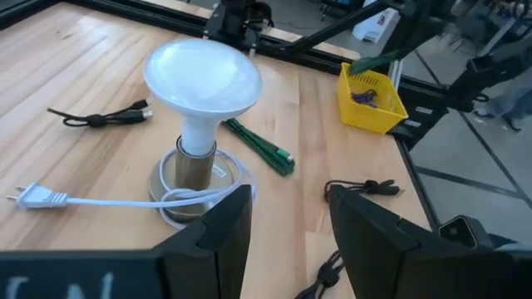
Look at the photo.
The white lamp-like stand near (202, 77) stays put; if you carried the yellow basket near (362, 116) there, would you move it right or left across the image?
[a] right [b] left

b

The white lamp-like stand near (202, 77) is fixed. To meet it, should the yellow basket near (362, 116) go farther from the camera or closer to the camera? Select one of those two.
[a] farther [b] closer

b

